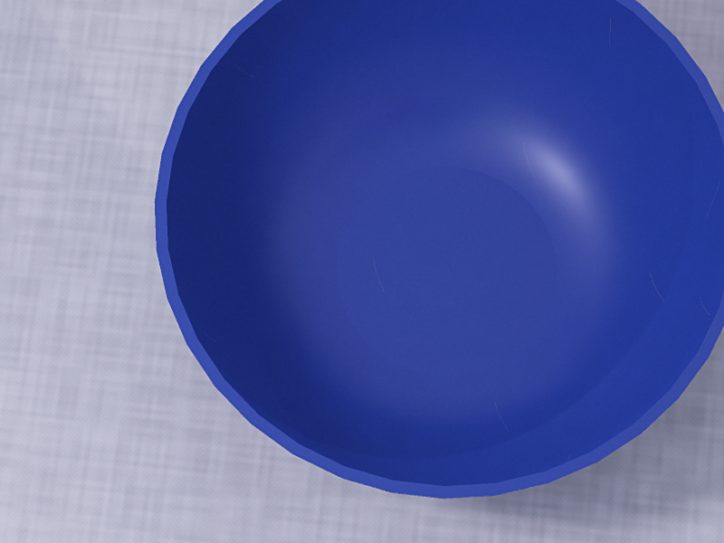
The bowl located at (446, 233) is how far from the camera?
(1) 21.2 centimetres
(2) 74.1 centimetres
(3) 39.6 centimetres
(2)
So is the spot at (150, 97) further from the camera than 200 centimetres, would you say?
(1) Yes
(2) No
(2)
Is the camera more than 120 centimetres away from the spot at (187, 195)?
(1) Yes
(2) No
(2)
Using depth, how far is the spot at (150, 97) from the spot at (32, 329)?
(1) 21.4 centimetres
(2) 36.5 centimetres
(3) 12.6 centimetres
(4) 7.4 centimetres
(4)
What's the camera depth reading for the spot at (367, 20)?
(1) 73.0 centimetres
(2) 231.5 centimetres
(3) 41.0 centimetres
(4) 130.0 centimetres
(1)
